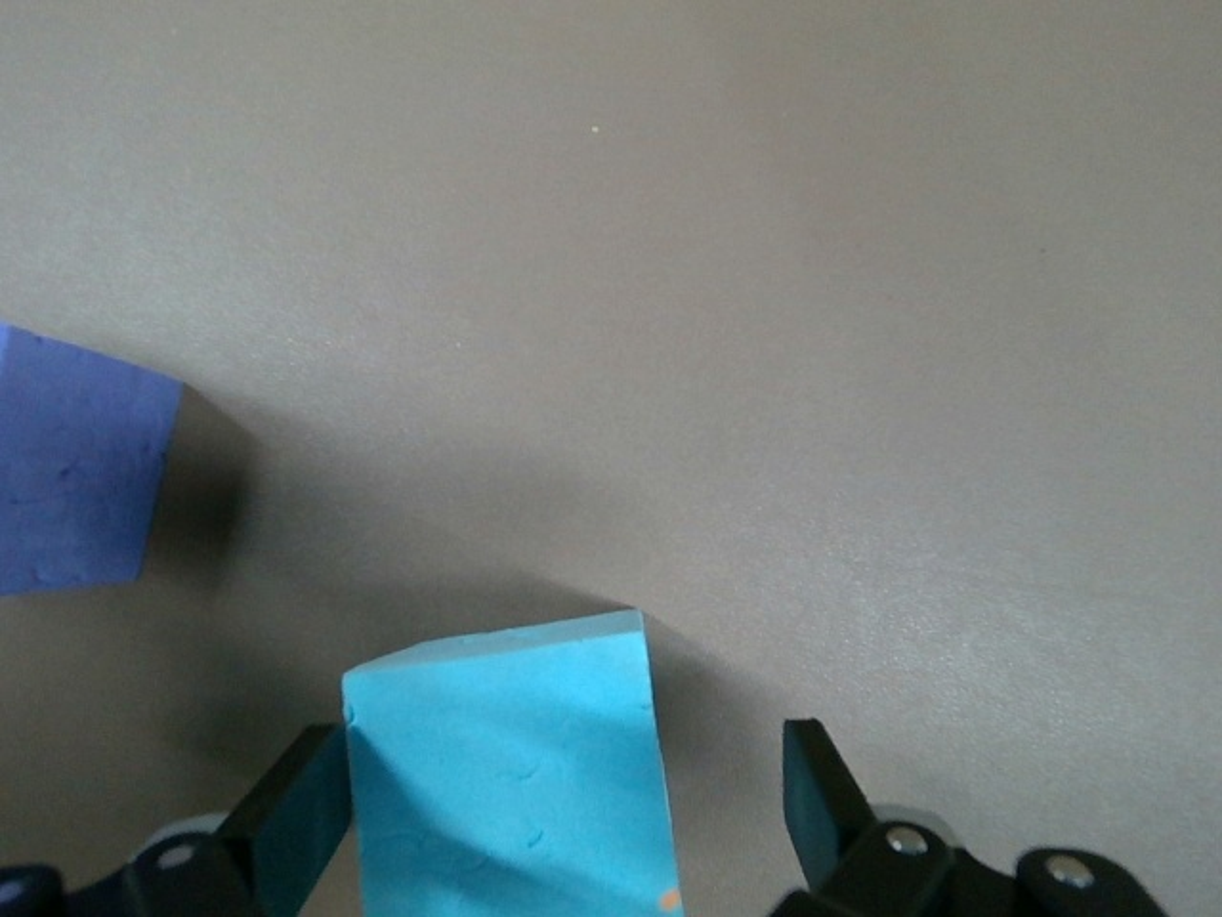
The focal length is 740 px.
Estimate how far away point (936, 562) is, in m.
0.205
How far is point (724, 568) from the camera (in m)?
0.205
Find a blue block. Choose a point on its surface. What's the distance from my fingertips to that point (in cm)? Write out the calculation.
Where the fingertips would meet: at (566, 730), depth ≈ 16.4 cm
Blue block: at (506, 755), depth ≈ 14.4 cm
Forward = object depth - fingertip depth = 14.4 - 16.4 = -2.0 cm
Right of the fingertips ≈ -1.0 cm
Down from the fingertips ≈ -0.2 cm
Straight-line distance = sqrt(forward^2 + right^2 + down^2) = sqrt((-2.0)^2 + (-1.0)^2 + (-0.2)^2) = 2.2 cm
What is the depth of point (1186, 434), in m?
0.208
